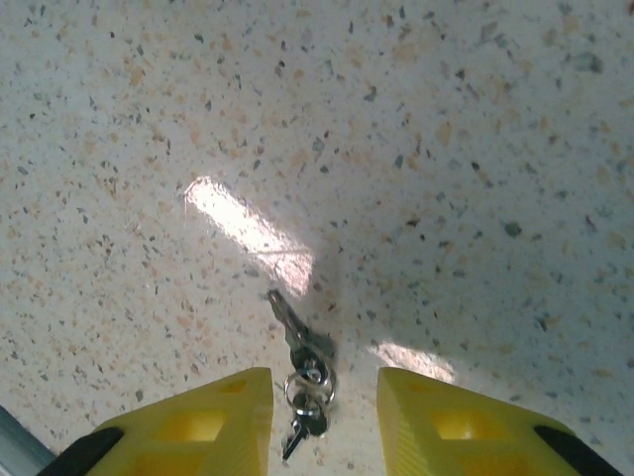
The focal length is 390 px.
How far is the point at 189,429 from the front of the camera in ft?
0.243

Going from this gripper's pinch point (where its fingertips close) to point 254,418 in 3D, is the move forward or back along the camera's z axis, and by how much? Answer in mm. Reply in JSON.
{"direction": "back", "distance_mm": 21}

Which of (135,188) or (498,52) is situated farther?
(135,188)

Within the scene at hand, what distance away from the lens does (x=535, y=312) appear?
3.67 inches

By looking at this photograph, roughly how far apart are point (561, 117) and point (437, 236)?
0.036 metres

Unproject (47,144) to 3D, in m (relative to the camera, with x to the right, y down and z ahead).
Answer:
(-0.089, -0.032, 0.126)

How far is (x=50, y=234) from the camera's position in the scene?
0.136m

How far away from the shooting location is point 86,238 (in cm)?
13.1

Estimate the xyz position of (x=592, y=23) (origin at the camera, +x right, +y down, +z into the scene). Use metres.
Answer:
(0.054, -0.043, 0.076)

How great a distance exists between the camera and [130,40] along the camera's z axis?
0.354ft

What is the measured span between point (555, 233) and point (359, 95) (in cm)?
5.6

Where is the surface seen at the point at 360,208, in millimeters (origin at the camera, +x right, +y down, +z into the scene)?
(11, -9, 100)

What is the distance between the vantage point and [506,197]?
0.089m

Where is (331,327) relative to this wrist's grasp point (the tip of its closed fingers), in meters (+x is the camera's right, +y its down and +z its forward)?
(0.002, -0.010, 0.018)

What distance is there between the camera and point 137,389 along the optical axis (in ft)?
0.468

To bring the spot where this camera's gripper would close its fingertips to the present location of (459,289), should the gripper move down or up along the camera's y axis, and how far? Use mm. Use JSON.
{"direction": "up", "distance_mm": 23}

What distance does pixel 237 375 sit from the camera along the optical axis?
0.086m

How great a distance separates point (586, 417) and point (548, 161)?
6.5 cm

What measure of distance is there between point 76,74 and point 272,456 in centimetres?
13.7

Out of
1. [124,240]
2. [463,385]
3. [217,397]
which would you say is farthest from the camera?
[124,240]

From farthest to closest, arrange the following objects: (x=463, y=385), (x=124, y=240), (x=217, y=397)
(x=124, y=240), (x=463, y=385), (x=217, y=397)

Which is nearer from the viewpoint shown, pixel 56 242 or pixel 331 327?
pixel 331 327

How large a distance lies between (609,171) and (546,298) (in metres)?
0.031

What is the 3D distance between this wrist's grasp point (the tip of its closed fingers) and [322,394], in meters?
0.027

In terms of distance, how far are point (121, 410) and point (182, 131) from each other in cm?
11.0

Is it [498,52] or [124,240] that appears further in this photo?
[124,240]

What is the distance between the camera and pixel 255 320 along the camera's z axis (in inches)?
4.67
